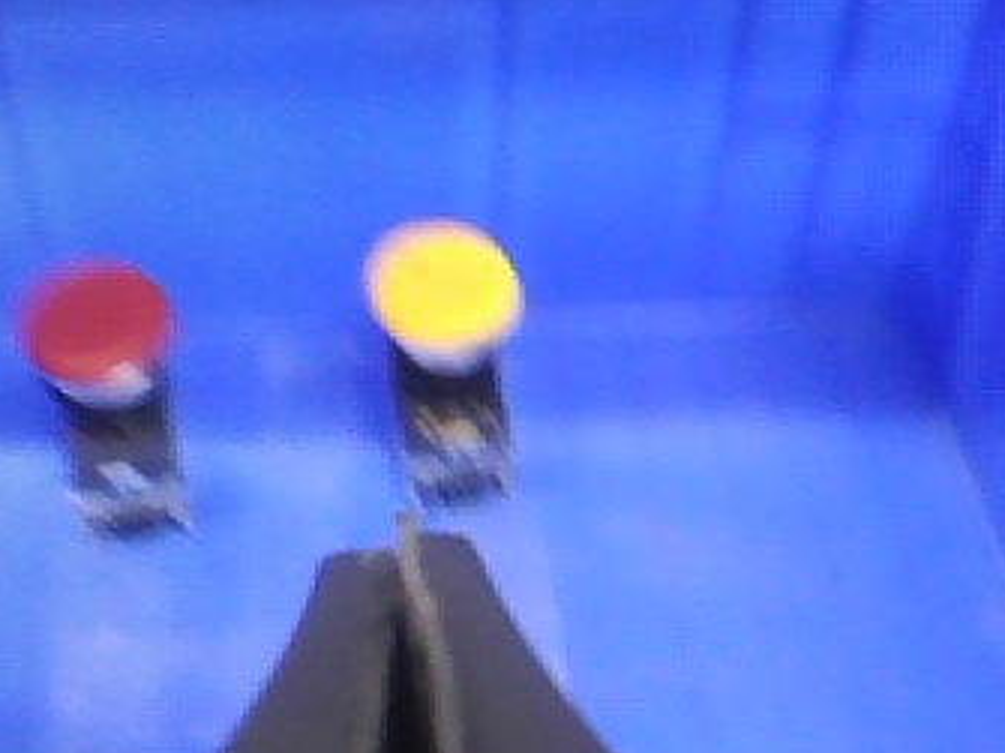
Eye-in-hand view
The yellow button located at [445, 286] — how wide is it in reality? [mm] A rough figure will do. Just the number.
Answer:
39
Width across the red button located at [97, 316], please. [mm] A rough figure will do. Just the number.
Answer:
37
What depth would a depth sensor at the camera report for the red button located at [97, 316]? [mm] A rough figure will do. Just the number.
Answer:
376
